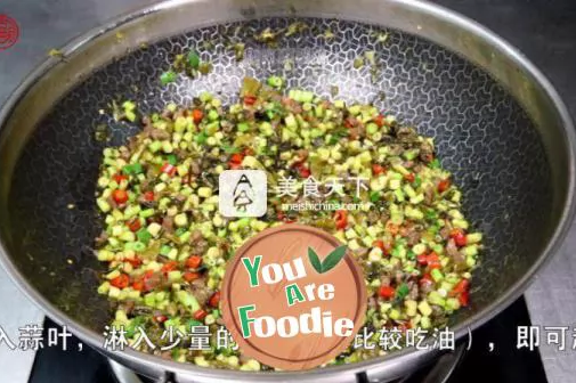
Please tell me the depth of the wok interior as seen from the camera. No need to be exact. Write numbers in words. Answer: sixty-three centimetres
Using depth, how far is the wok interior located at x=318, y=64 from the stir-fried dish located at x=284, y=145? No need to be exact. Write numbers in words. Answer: six centimetres
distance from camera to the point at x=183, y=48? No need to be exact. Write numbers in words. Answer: sixty-one centimetres
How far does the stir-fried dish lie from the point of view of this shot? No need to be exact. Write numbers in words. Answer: sixty-one centimetres
